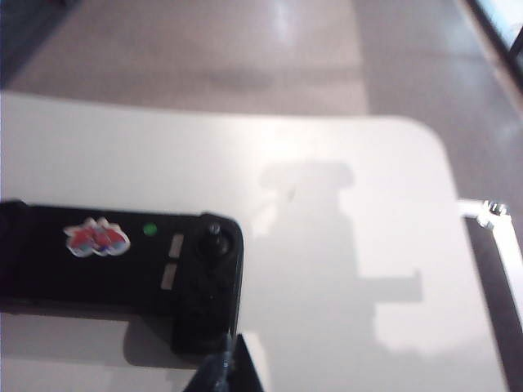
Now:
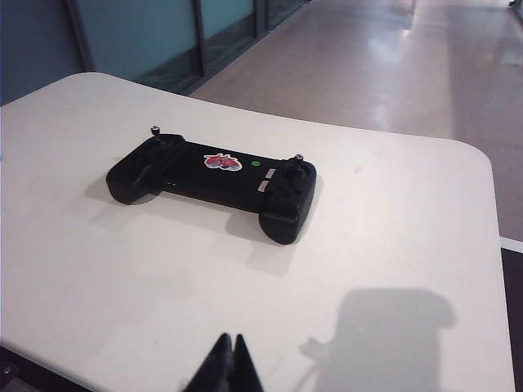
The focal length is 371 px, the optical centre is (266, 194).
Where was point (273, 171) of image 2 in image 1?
[180, 239]
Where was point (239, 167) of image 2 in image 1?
[126, 243]
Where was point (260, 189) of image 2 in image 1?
[164, 284]
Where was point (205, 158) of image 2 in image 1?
[67, 235]
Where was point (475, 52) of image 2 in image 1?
out of view
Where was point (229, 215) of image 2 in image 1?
[125, 324]
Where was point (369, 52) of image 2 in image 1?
out of view
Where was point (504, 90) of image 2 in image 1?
out of view
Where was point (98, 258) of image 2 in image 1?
out of view
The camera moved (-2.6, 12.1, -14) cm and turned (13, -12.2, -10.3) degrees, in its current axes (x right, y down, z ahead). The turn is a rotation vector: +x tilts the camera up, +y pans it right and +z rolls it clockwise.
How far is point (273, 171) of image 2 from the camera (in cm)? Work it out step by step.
Match in image 1: (180, 239)
Lens distortion: small
With the camera's turn undone = (180, 239) rotated by (-13, 12.2, 10.3) degrees = (244, 316)
Shift in y = 316 - 171 = 145 px
Pixels from centre = 316 - 194 = 122 px
Depth = (focal length * move down - pixels from centre * move ahead) / shift = (371 * 12.1 - 122 * (-14)) / 145 = (4489.1 - (-1708)) / 145 = 6197.1 / 145 = 42.7 cm
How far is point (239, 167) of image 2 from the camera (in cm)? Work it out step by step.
Match in image 1: (126, 243)
Lens distortion: small
With the camera's turn undone = (126, 243) rotated by (-13, 12.2, 10.3) degrees = (192, 308)
Shift in y = 308 - 167 = 141 px
Pixels from centre = 308 - 194 = 114 px
Depth = (focal length * move down - pixels from centre * move ahead) / shift = (371 * 12.1 - 114 * (-14)) / 141 = (4489.1 - (-1596)) / 141 = 6085.1 / 141 = 43.2 cm
